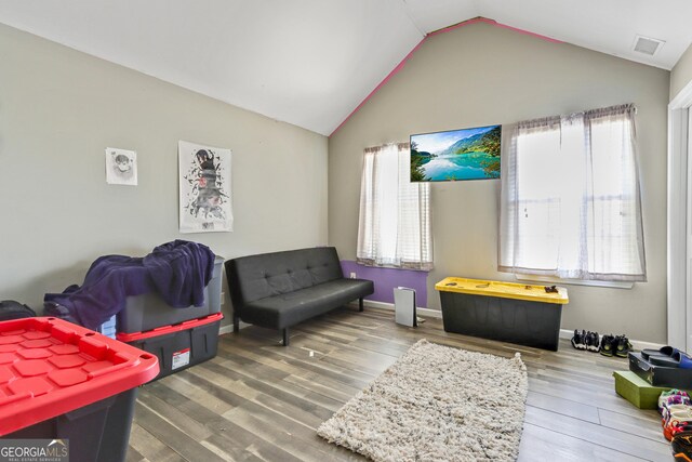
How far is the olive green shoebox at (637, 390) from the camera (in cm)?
199.5
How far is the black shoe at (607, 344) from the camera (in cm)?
278.5
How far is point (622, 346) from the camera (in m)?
2.744
